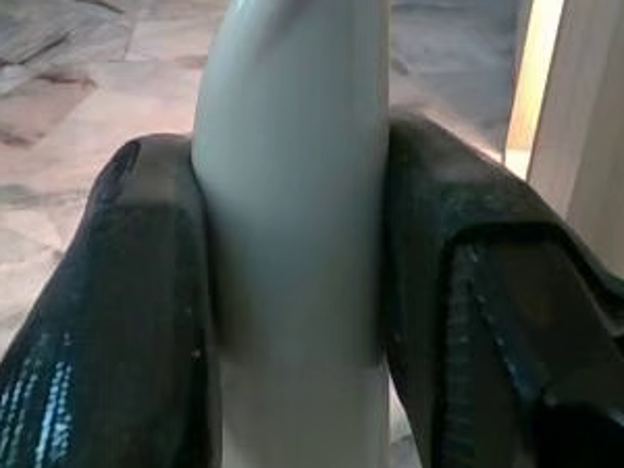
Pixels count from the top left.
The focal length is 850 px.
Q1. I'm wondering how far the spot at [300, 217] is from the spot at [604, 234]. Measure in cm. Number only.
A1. 63.0

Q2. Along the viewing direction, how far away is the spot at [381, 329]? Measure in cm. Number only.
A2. 9.3

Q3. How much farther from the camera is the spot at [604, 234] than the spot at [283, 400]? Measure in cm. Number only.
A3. 57.9

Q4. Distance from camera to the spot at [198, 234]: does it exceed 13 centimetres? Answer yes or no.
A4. no

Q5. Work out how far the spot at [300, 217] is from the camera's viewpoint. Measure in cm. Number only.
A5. 8.0

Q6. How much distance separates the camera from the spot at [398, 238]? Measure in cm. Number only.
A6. 8.4

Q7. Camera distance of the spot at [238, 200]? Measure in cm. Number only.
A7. 8.0

